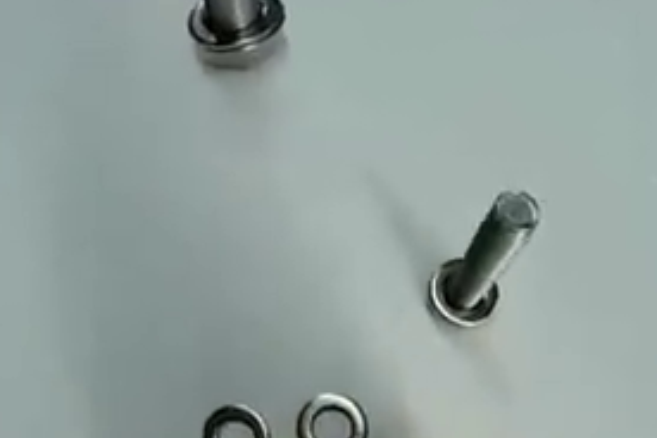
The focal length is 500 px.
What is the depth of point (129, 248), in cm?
15.3
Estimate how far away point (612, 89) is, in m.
0.177
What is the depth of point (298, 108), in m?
0.174
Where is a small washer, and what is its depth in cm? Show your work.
Location: (329, 405)
Endpoints: (298, 428), (367, 428)
Size in the image = 367 - 298 = 69 px
Physical size ≈ 1.9 cm
Depth = focal length * physical size / size in the image = 500 * 1.9 / 69 = 13.8 cm
